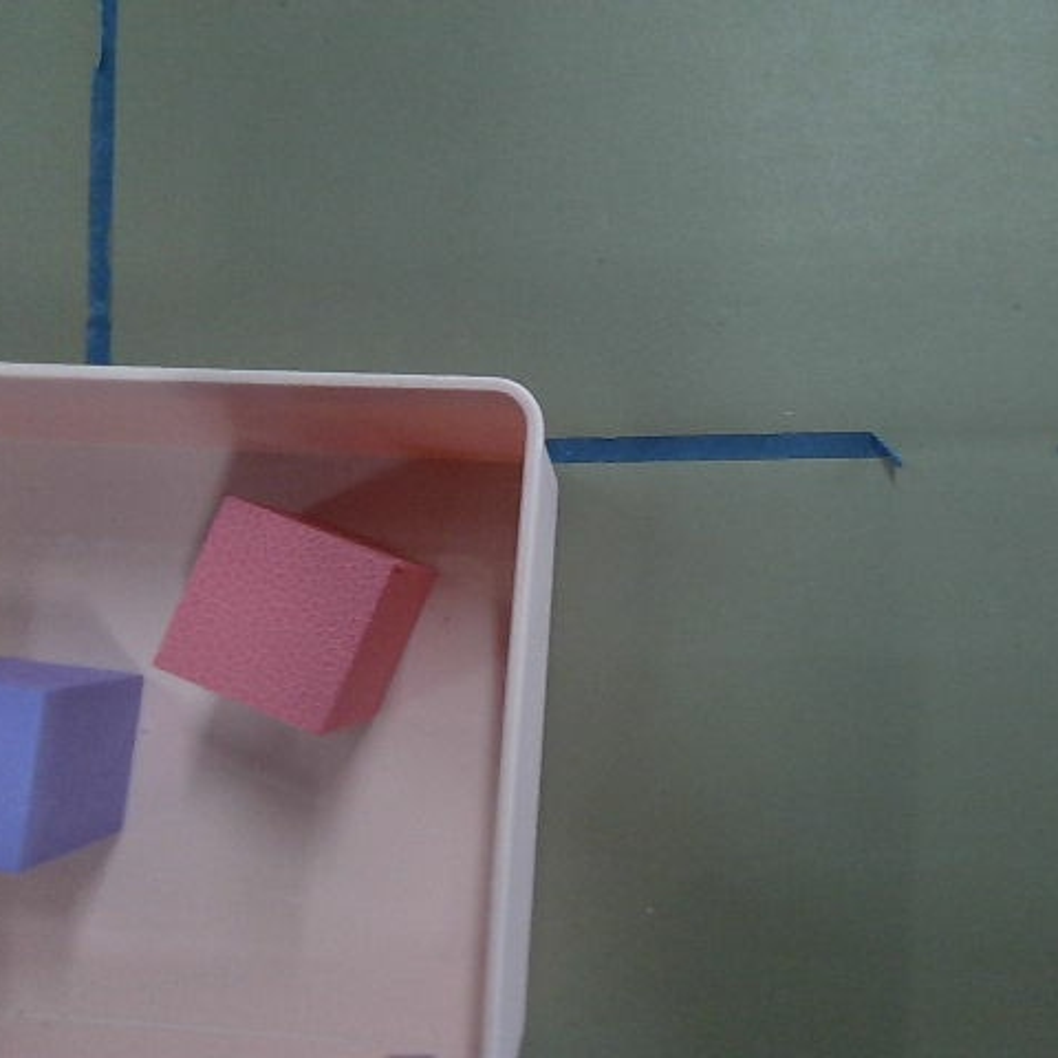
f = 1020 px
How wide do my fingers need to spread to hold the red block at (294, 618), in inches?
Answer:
3 inches
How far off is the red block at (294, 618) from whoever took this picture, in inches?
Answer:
13 inches
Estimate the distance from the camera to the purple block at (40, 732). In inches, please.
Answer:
13 inches
